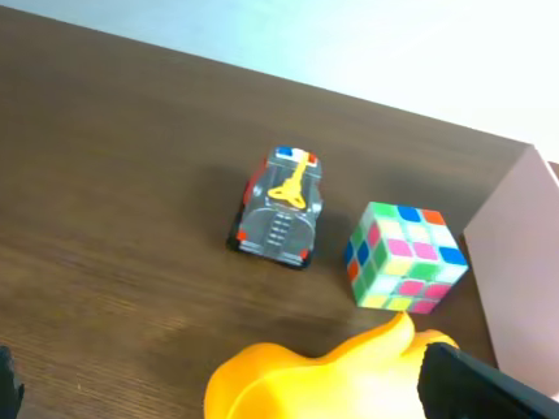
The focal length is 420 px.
**Question:** If the true camera distance of the yellow toy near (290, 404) were mistakenly recorded as the distance of the colour cube near (406, 262), would the recorded value for the colour cube near (406, 262) be too low or too high?
**Answer:** too low

**Question:** Suppose the picture is spun 180°: on which side of the yellow toy does the colour cube near (406, 262) land, left or right?
**Answer:** left

**Question:** Is the strip of image to the left of the colour cube near (406, 262) narrower than the strip to its right?
**Answer:** no

**Question:** In a NumPy image array indexed as img[row, col] with row 0 at the top, is the row index of the colour cube near (406, 262) larger than that of the yellow toy?
**Answer:** no

